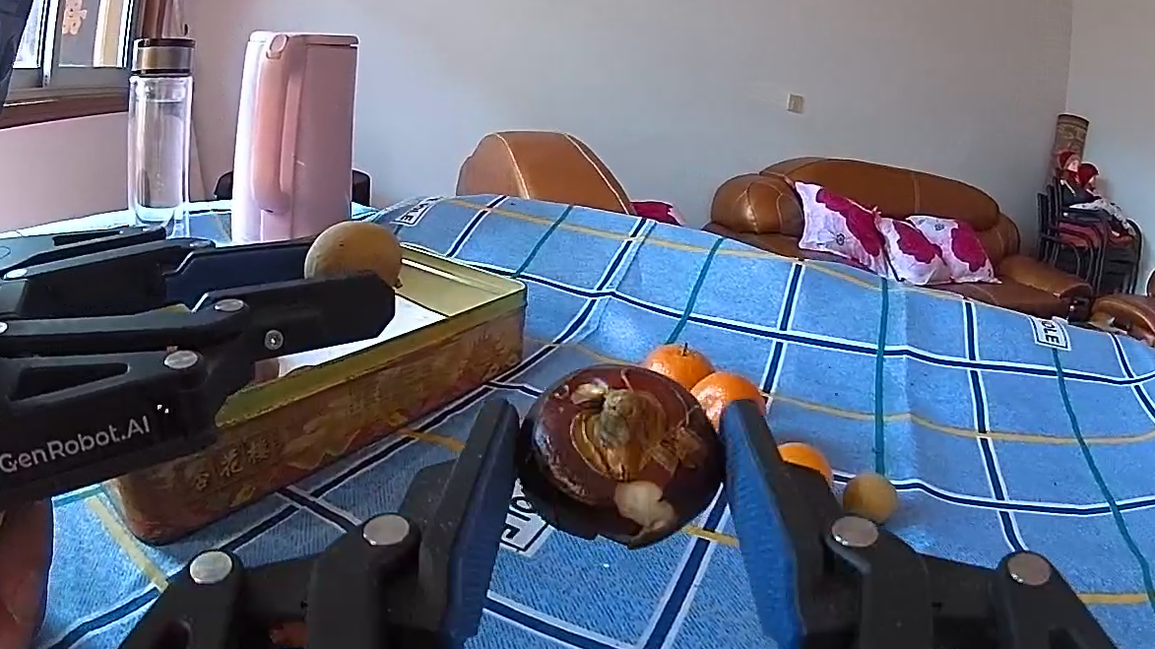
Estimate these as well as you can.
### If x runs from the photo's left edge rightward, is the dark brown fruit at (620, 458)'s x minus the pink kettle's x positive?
yes

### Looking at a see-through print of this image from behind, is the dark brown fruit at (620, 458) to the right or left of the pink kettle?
left

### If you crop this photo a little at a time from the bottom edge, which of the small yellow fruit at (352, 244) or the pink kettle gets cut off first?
the small yellow fruit

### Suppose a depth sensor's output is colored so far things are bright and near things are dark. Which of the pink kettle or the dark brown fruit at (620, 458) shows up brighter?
the pink kettle

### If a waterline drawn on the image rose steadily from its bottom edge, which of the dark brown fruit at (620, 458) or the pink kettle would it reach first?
the dark brown fruit

